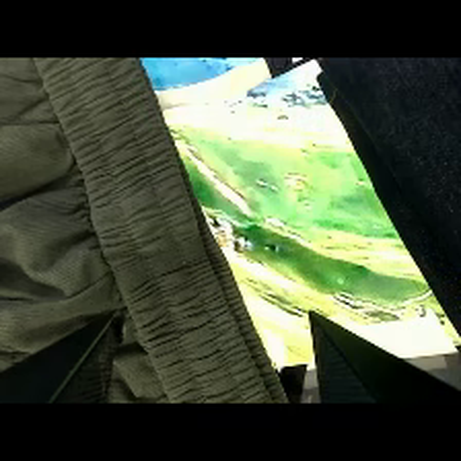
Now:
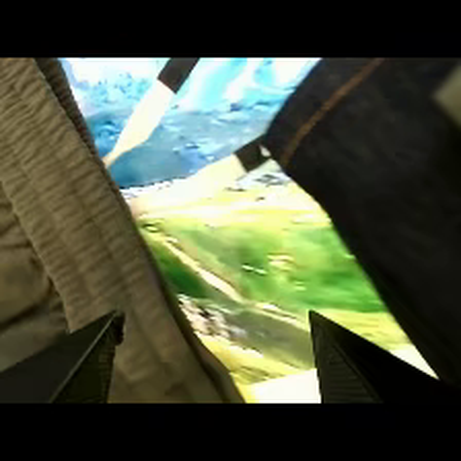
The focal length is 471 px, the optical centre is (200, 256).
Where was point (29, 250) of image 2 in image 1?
[57, 126]
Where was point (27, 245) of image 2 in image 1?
[55, 122]
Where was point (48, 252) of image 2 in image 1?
[76, 129]
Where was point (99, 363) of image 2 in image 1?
on the gripper
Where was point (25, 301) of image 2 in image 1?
[49, 174]
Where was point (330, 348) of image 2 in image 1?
on the gripper
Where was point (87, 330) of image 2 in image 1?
on the gripper
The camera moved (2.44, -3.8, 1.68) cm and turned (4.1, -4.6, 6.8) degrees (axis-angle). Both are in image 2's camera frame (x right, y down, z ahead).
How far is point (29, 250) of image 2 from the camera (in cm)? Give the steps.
In image 1: (57, 126)
Lens distortion: small
Without the rotation = (57, 126) rotated by (-4.1, 4.6, -6.8) degrees = (87, 179)
Parallax in y = 179 - 250 = -71 px
Pixels from centre = 179 - 256 = -77 px
Depth = (focal length * move down - pixels from centre * move ahead) / parallax = (471 * (-3.8) - (-77) * 1.68) / (-71) = (-1789.8 - (-129.36)) / (-71) = -1660.44 / (-71) = 23.4 cm
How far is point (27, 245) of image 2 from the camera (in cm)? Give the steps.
In image 1: (55, 122)
Lens distortion: small
Without the rotation = (55, 122) rotated by (-4.1, 4.6, -6.8) degrees = (85, 175)
Parallax in y = 175 - 245 = -70 px
Pixels from centre = 175 - 256 = -81 px
Depth = (focal length * move down - pixels from centre * move ahead) / parallax = (471 * (-3.8) - (-81) * 1.68) / (-70) = (-1789.8 - (-136.08)) / (-70) = -1653.72 / (-70) = 23.6 cm
